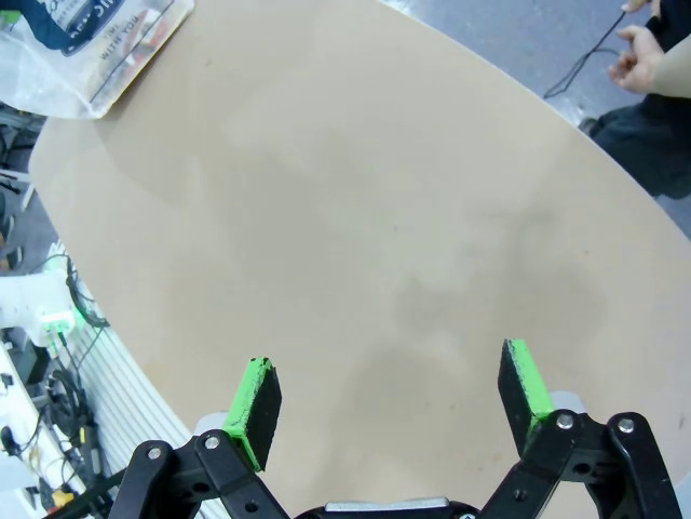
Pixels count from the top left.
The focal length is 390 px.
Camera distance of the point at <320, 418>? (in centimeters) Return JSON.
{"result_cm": 43.1}
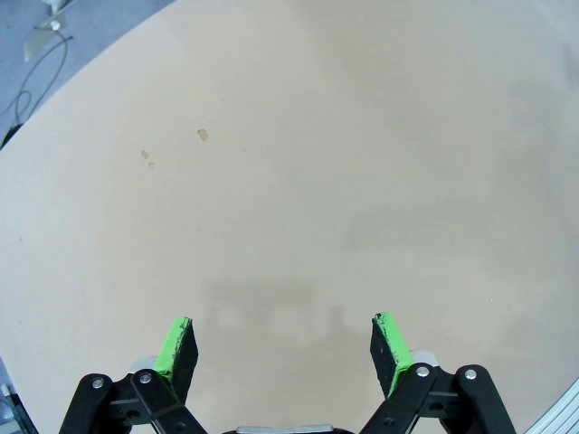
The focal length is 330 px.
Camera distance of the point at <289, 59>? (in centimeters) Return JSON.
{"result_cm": 27.7}
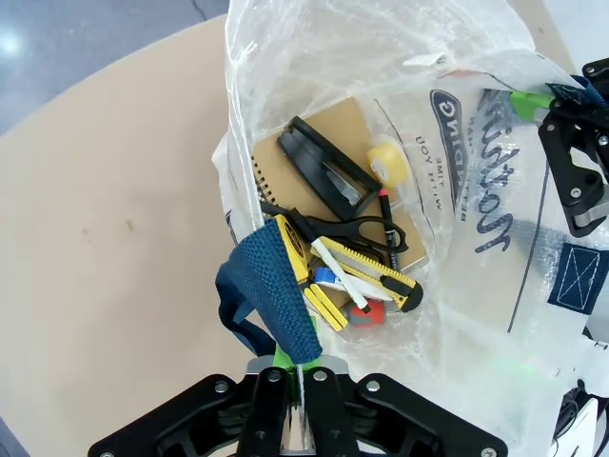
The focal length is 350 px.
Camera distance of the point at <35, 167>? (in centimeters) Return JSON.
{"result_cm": 32.2}
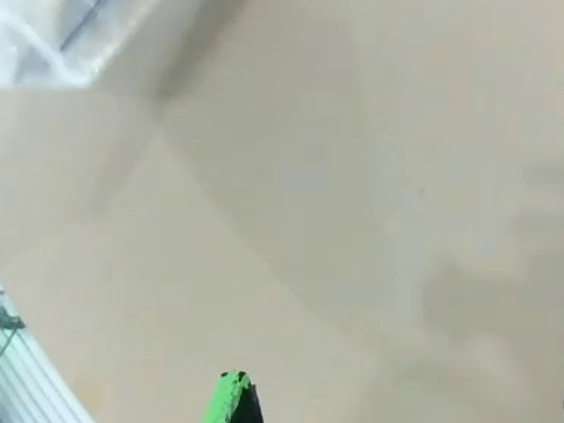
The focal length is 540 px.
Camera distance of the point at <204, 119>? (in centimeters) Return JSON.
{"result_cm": 48.3}
